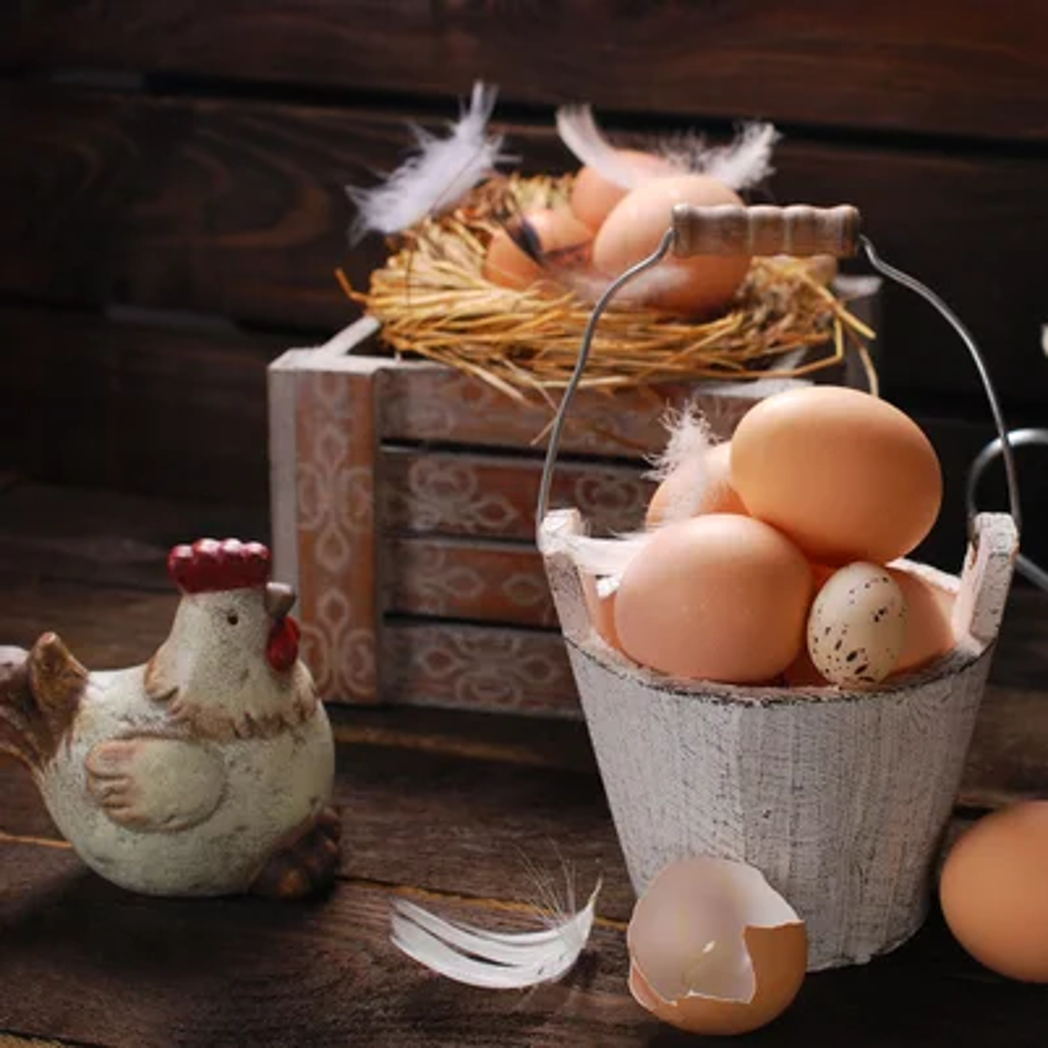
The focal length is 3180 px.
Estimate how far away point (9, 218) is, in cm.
123.2
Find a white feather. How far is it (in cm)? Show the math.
Location: (497, 947)
Opposite edges: (393, 944), (591, 934)
Apparent size = √((591 − 393)² + (944 − 934)²) = 198 px
Physical size ≈ 5.5 cm
Depth = focal length × physical size / apparent size = 3180 × 5.5 / 198 = 88.3 cm
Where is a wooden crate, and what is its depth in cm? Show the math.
Location: (450, 513)
Opposite edges: (288, 581), (874, 320)
Apparent size = √((874 − 288)² + (581 − 320)²) = 641 px
Physical size ≈ 20.6 cm
Depth = focal length × physical size / apparent size = 3180 × 20.6 / 641 = 102.2 cm
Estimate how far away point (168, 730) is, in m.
0.879
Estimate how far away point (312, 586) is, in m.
1.027
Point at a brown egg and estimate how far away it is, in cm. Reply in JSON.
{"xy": [1046, 892], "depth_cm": 85.7}
